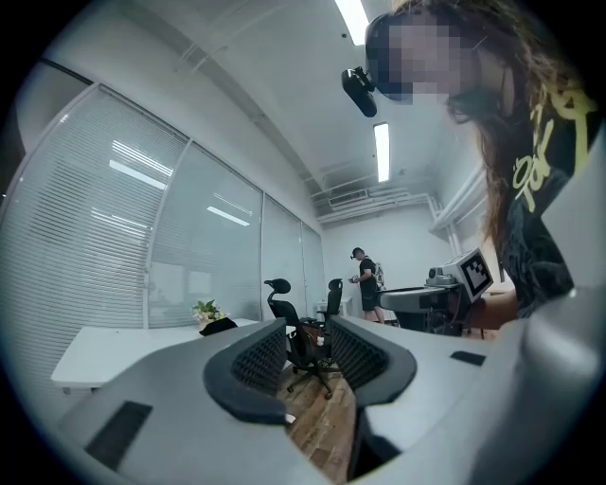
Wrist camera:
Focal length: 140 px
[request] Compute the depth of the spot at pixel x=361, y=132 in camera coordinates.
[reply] around 205.1 cm
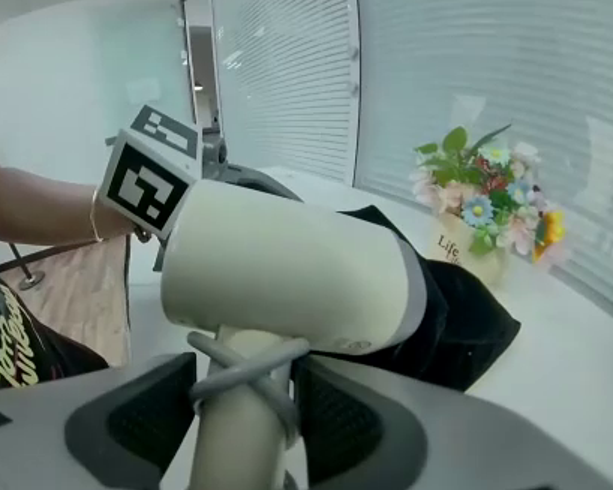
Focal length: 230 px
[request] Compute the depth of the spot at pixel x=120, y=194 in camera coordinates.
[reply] around 12.2 cm
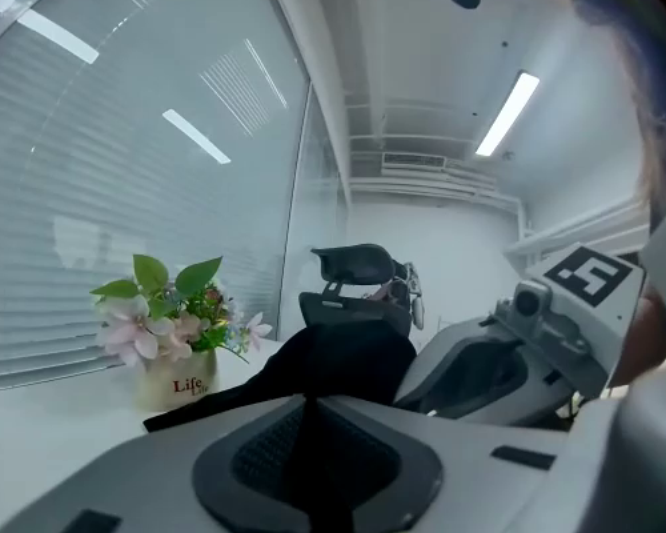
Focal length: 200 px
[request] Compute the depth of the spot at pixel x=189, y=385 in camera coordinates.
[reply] around 19.2 cm
